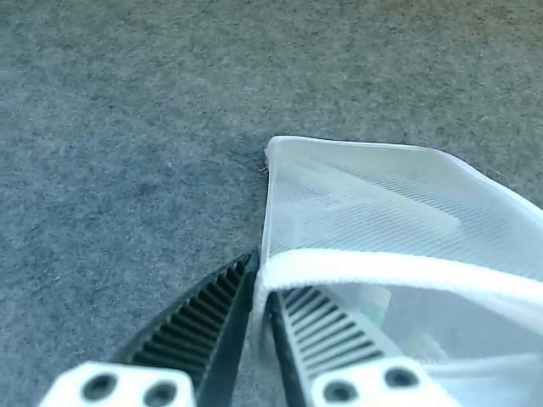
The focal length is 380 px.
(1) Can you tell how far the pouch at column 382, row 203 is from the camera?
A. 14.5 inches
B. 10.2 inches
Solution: B
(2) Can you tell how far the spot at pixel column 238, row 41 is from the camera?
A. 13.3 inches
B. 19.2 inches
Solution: A
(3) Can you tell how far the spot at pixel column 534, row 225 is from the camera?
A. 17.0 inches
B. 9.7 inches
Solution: B
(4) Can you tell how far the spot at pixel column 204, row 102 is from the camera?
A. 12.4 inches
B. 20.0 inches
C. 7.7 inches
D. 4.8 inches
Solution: A
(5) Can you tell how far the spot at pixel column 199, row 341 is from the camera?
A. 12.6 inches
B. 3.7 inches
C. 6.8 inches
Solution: B
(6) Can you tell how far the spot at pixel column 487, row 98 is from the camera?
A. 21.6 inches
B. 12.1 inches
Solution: B
